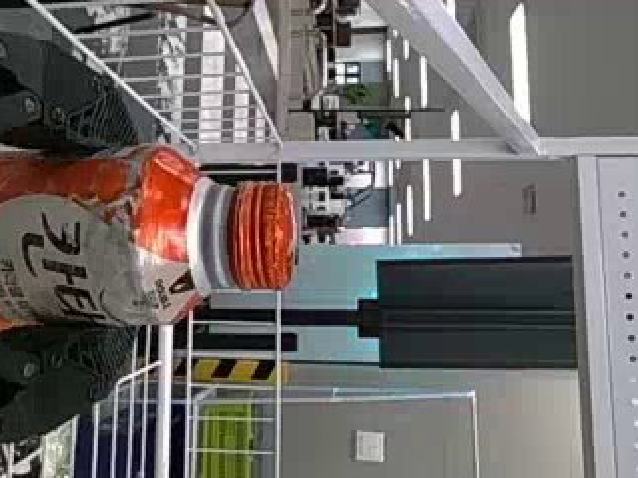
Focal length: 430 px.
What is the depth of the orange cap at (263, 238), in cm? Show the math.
True size ≈ 3.4 cm
Opposite edges: (263, 184), (263, 287)
Size in the image = 287 - 184 = 103 px
Distance from the camera = focal length · true size / size in the image = 430 · 3.4 / 103 = 14.2 cm
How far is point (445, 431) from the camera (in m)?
1.87
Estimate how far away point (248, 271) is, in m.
0.14
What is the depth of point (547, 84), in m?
3.49
